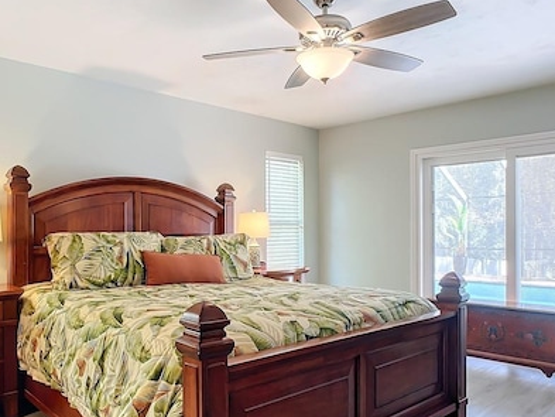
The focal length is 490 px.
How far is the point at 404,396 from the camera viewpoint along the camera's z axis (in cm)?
276

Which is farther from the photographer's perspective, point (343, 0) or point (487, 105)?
point (487, 105)

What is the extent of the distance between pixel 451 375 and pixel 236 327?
5.58ft

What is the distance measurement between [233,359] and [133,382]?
419 mm

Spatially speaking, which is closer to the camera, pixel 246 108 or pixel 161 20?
pixel 161 20

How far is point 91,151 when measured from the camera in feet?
13.4

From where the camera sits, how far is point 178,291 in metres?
3.15

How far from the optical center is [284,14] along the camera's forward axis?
2.34 meters

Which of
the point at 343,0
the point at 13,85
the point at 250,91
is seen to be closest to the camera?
the point at 343,0

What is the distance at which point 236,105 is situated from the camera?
5091 mm

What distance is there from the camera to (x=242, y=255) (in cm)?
417

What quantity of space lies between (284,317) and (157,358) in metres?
0.63

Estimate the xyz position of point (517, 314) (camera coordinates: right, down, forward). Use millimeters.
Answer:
(1972, 887, 4310)

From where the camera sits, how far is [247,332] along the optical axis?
2011mm

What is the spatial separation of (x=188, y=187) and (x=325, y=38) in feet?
8.07

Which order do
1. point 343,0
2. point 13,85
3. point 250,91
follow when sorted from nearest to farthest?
point 343,0
point 13,85
point 250,91

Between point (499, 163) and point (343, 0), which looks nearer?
point (343, 0)

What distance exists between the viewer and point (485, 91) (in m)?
4.82

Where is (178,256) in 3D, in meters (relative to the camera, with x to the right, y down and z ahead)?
(-0.75, 0.36, 3.62)

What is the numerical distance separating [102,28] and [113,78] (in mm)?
1038

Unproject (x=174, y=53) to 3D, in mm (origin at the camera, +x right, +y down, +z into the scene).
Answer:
(-757, -1124, 3561)

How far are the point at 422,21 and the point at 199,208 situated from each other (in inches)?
110

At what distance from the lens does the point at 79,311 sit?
253 cm
